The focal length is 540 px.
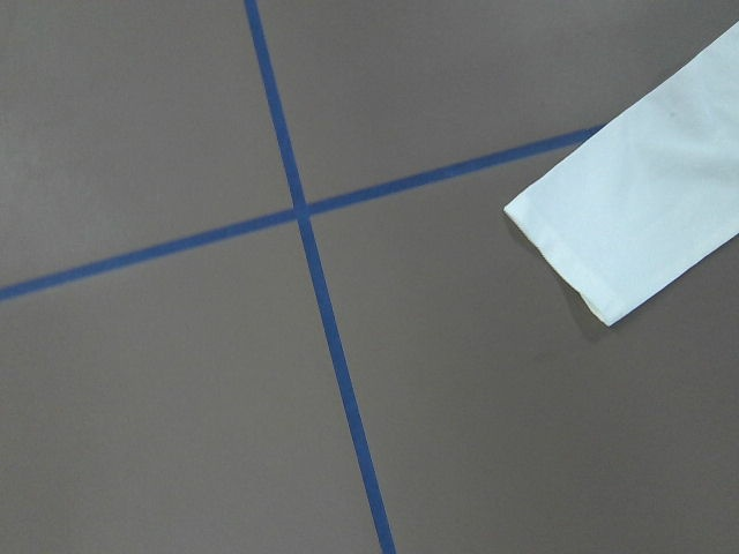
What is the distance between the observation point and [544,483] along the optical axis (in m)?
0.388

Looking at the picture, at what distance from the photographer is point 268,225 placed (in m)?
0.409

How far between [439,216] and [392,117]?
8.6 centimetres

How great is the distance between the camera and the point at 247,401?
1.303ft

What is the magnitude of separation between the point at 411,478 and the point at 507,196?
22.1 centimetres

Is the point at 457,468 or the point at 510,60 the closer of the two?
the point at 457,468

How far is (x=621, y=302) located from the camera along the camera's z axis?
0.397 m

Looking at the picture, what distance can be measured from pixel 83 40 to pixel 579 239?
16.42 inches

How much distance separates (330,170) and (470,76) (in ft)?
0.431

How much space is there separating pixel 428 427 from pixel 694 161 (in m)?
0.285

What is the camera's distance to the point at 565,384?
394mm

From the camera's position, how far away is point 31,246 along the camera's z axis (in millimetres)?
411

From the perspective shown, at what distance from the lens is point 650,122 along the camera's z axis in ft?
1.352

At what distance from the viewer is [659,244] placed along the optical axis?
40.2cm

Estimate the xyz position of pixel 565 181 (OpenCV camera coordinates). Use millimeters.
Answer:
(148, -75, 409)

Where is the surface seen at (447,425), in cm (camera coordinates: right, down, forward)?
(5.7, 10.6, 39.3)

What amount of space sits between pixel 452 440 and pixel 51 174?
1.203 feet

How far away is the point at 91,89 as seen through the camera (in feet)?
1.384

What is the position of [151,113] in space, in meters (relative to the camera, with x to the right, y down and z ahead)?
(-0.170, -0.130, 0.419)
